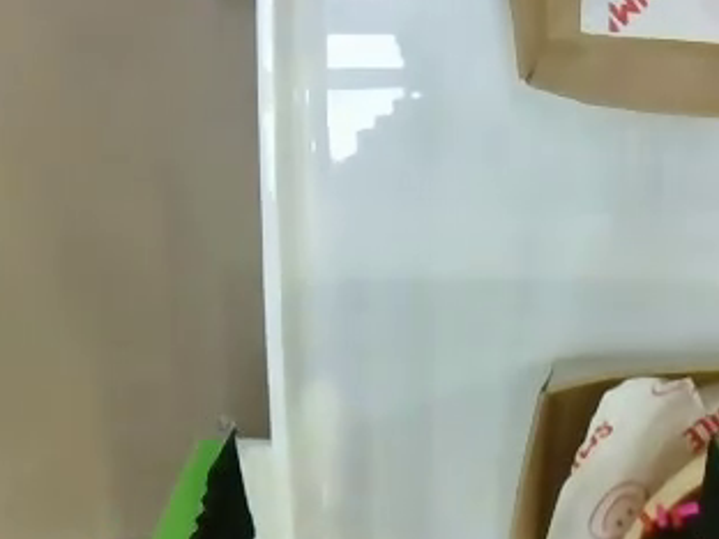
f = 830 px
**How far is point (694, 431) from where the picture was taken? Reply in plain English.**
Estimated at 176 mm.

**If I'm looking through this camera, how far away is point (432, 524)? Reply in plain English.**
It's roughly 203 mm from the lens.

**Estimate the camera's range to point (358, 344). Reply in plain English.**
189 mm, roughly.

